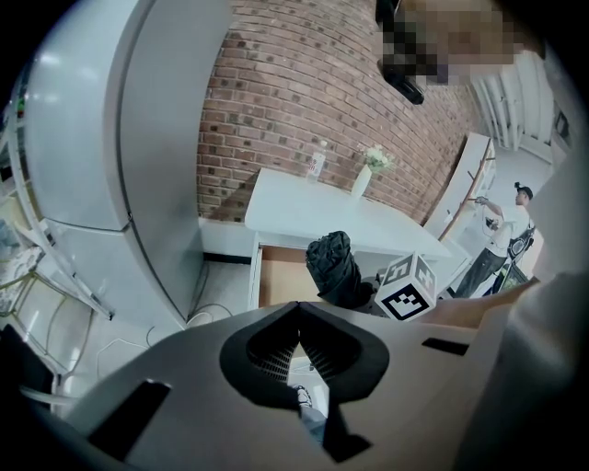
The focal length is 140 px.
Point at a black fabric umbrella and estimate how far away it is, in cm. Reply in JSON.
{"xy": [332, 267], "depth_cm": 21.8}
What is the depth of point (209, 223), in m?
0.818
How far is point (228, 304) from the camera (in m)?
0.775
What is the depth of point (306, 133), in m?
0.657
